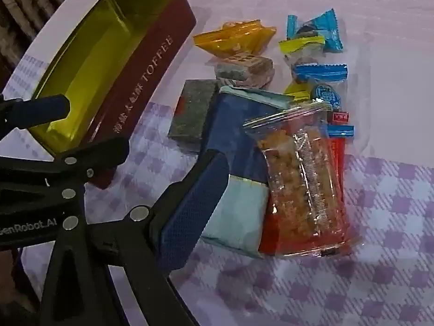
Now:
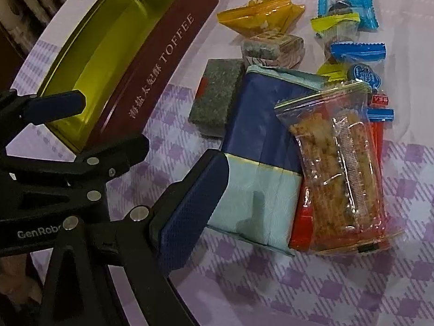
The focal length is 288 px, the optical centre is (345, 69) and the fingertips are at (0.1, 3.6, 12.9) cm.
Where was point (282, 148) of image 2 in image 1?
[251, 161]
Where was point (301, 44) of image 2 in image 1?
[270, 65]
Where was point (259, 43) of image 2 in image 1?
[231, 65]
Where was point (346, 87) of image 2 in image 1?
[308, 106]
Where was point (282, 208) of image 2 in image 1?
[251, 216]
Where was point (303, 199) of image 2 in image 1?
[271, 207]
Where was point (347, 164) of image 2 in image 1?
[308, 176]
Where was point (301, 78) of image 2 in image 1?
[268, 98]
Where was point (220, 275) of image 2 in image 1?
[199, 278]
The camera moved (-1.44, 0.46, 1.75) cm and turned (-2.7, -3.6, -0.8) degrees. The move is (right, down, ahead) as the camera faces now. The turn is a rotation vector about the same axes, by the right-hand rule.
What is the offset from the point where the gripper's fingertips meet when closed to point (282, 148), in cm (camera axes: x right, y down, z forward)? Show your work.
Same point in image 1: (251, 161)
Lens distortion: too large to triangulate
Depth: about 17.0 cm
Right of the camera: about -3.9 cm
Down from the camera: about 4.9 cm
Offset = (right, down, depth) - fingertips = (-3.9, 4.9, 17.0) - (0.1, 3.6, 12.9) = (-4.0, 1.3, 4.1) cm
If I closed now, would that point be between the fingertips? no
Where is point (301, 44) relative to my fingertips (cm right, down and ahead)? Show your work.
Same point in image 1: (270, 65)
Lens distortion: too large to triangulate
Depth: about 24.0 cm
Right of the camera = (x - centre x) * depth / focal length = (301 - 345) * 24.0 / 288 = -3.7 cm
Down from the camera = (y - centre y) * depth / focal length = (44 - 69) * 24.0 / 288 = -2.1 cm
Offset = (right, down, depth) - fingertips = (-3.7, -2.1, 24.0) - (0.1, 3.6, 12.9) = (-3.8, -5.7, 11.1) cm
If I closed now, would that point be between the fingertips? no
